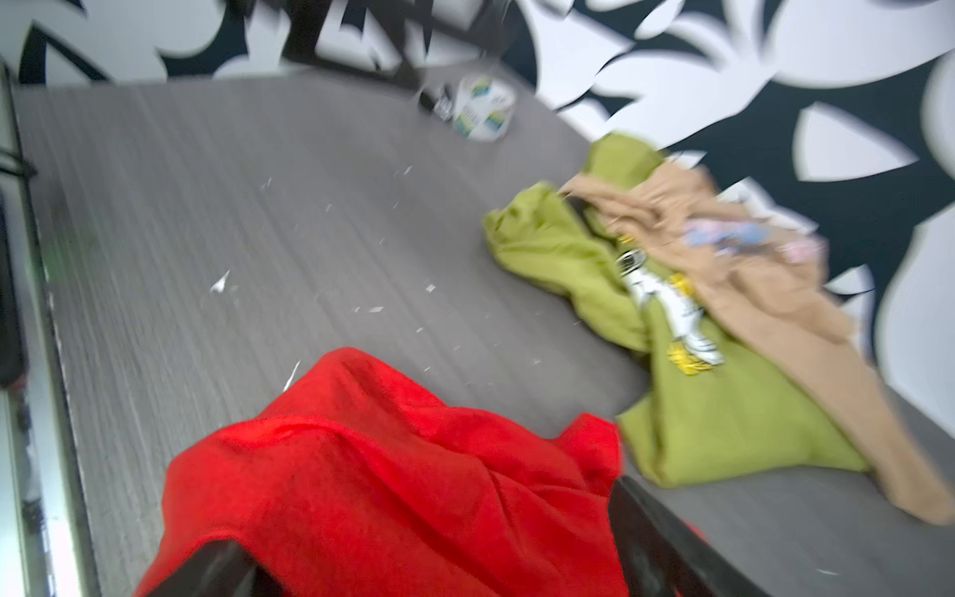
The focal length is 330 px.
Query: Set the gripper width for the tape roll at [475, 125]: how wide is it? A rough figure will do.
Result: Roughly 86 millimeters.
Query: between the beige garment at [764, 297] and the fabric at [731, 421] which is further from camera
Result: The beige garment.
